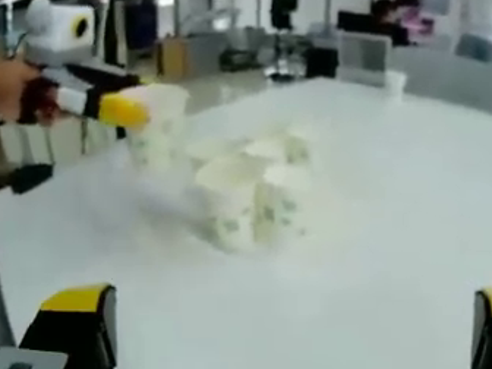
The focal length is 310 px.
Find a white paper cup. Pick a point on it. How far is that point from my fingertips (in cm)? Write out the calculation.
Where the fingertips would meet: at (314, 281), depth ≈ 12.8 cm
White paper cup: at (227, 180), depth ≈ 32.7 cm
Forward = object depth − fingertip depth = 32.7 − 12.8 = 19.9 cm
Right of the fingertips ≈ -7.6 cm
Down from the fingertips ≈ -2.8 cm
Straight-line distance = √(forward² + right² + down²) = √(19.9² + (-7.6)² + (-2.8)²) = 21.5 cm
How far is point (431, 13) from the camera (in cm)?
255.2
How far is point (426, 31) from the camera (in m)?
2.622
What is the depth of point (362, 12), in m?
4.851
